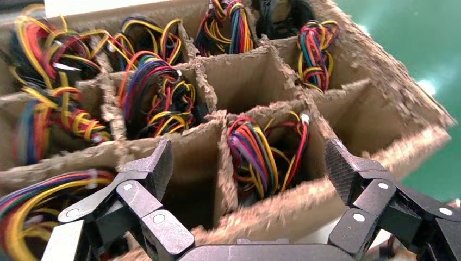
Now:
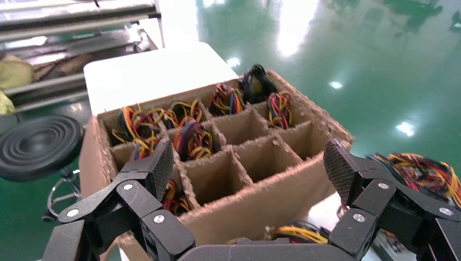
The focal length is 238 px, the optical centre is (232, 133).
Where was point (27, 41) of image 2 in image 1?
out of view
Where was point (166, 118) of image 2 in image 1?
[111, 48]
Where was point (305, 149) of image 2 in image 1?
[344, 123]
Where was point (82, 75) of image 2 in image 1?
out of view
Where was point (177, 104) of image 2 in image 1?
[136, 24]
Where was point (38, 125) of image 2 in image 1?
out of view
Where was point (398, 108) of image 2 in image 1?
[436, 66]
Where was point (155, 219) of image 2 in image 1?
on the gripper
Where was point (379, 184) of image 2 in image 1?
on the gripper
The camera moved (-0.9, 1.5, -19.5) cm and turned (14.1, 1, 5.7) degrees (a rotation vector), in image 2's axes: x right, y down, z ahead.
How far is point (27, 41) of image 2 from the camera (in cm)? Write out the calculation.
Same point in image 1: out of view, so can't triangulate
Estimated depth ≈ 163.7 cm
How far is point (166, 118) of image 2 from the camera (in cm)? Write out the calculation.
Same point in image 1: (111, 48)
Lens distortion: small
Without the rotation = (111, 48) rotated by (-14.1, -1, -5.7) degrees = (107, 121)
Shift in x = 107 − 166 = -59 px
Pixels from centre = 107 − 232 = -125 px
Depth = (focal length × move right − pixels from centre × move ahead) ÷ shift = (238 × (-0.9) − (-125) × (-19.5)) ÷ (-59) = (-214.2 − 2437.5) ÷ (-59) = -2651.7 ÷ (-59) = 44.9 cm
